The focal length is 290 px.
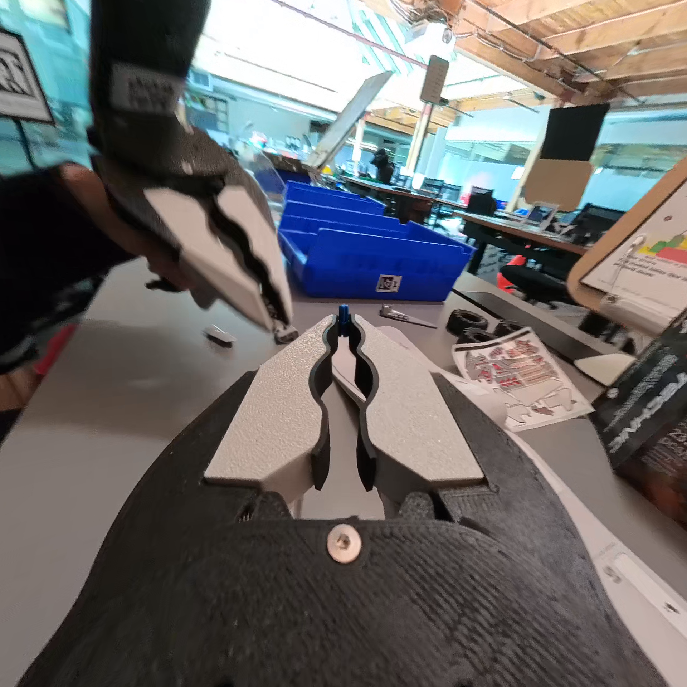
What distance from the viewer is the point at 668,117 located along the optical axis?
4.721 metres

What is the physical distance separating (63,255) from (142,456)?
0.183 metres

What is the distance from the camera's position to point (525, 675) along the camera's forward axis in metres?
0.037

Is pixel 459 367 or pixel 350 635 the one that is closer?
pixel 350 635

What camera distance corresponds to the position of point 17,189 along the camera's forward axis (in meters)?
0.206

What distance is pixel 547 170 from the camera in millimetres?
1628

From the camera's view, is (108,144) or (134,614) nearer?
(134,614)

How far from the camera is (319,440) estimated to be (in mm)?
72

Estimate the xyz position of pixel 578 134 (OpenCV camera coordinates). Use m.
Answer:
(1.211, -1.078, 1.483)

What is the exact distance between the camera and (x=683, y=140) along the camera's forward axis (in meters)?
4.466

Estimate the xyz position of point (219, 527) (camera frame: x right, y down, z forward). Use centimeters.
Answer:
(-2.4, 3.5, 5.5)

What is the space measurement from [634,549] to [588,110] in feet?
6.632

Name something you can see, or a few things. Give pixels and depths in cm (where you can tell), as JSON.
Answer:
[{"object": "blue pin", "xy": [344, 315], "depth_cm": 13.8}, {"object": "beam", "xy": [285, 333]}, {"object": "blue bin", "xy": [371, 253], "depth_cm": 41.7}]

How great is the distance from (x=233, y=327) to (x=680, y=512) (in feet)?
1.347

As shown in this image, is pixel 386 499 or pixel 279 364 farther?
pixel 386 499

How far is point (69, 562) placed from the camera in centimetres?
13.1

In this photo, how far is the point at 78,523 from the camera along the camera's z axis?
14.4 cm

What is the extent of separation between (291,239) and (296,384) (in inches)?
18.63
